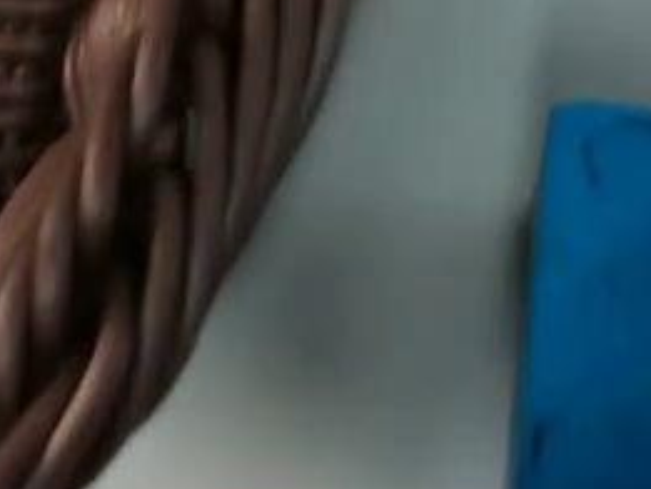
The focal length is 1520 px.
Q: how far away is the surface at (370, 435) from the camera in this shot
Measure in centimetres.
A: It's 18.5 centimetres away.
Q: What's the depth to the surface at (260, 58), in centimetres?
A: Roughly 12.5 centimetres from the viewpoint.
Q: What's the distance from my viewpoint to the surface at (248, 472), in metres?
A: Estimated at 0.186 metres.
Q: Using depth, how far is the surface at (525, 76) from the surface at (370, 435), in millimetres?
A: That's roughly 49 millimetres.
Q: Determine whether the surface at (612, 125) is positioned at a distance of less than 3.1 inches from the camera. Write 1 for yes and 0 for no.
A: 0
